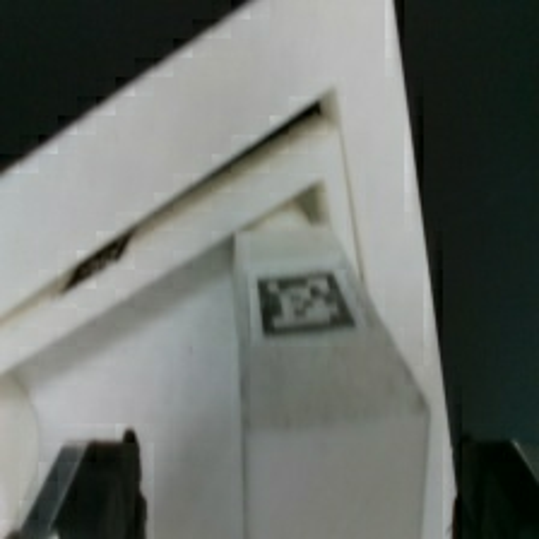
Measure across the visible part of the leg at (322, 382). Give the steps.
Real size ≈ 3.0 cm
Edges: (242, 386), (413, 379)
Size in pixels = √((413 − 242)² + (386 − 379)²) = 171 px
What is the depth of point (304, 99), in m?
0.111
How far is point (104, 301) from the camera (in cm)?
11.5
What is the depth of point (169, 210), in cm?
11.5
